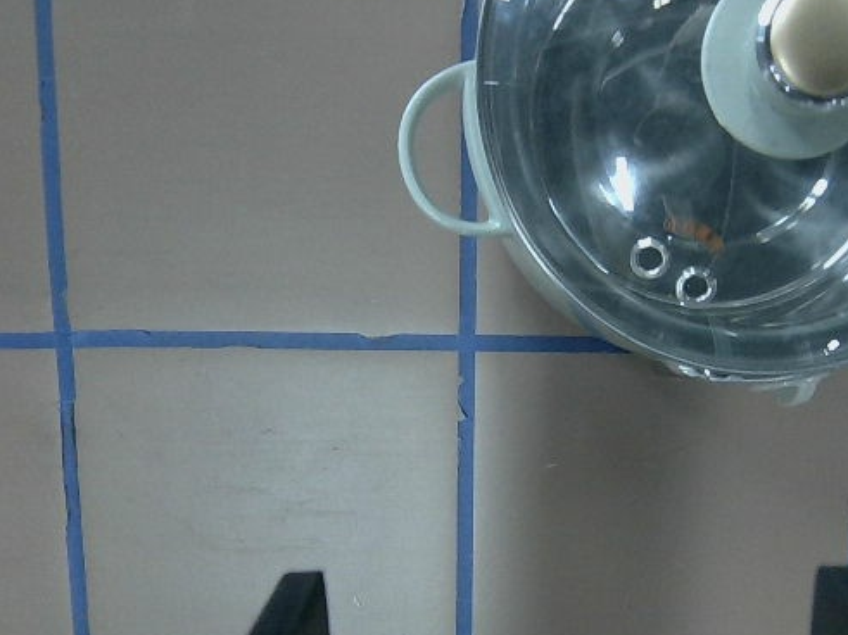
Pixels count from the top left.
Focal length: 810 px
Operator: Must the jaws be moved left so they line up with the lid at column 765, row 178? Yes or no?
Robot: No
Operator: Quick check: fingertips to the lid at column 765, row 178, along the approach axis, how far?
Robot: Approximately 283 millimetres.
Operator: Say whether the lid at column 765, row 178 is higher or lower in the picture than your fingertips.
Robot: Higher.
